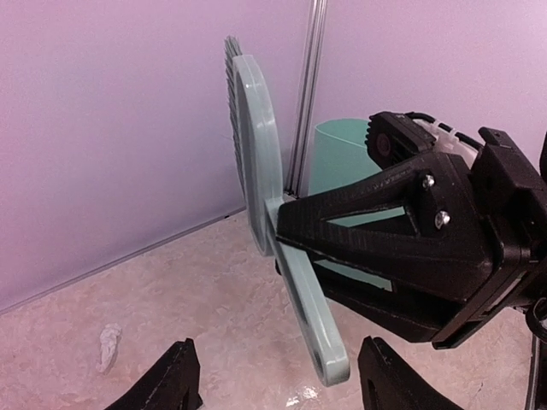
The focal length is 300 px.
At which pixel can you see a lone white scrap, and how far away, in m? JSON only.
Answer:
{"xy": [108, 346], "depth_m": 0.344}

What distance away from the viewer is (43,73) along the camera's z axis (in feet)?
0.99

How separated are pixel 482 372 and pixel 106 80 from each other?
0.74m

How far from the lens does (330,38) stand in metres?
0.67

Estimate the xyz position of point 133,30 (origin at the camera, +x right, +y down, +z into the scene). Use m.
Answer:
(-0.218, -0.272, 0.379)

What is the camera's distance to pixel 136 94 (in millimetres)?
434

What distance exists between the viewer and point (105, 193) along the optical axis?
1.510 ft

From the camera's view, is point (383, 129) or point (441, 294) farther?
point (383, 129)

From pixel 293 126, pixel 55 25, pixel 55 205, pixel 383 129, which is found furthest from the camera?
pixel 293 126

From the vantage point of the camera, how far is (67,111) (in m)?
0.36

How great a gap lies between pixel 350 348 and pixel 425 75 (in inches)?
21.75

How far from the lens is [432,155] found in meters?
0.12

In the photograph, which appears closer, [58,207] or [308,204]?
[308,204]

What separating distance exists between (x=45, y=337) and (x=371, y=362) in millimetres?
461

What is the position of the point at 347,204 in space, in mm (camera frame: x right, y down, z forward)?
(29, 0, 118)

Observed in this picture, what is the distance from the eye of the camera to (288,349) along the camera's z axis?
39.2 centimetres

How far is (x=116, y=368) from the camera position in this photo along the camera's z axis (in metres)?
0.32
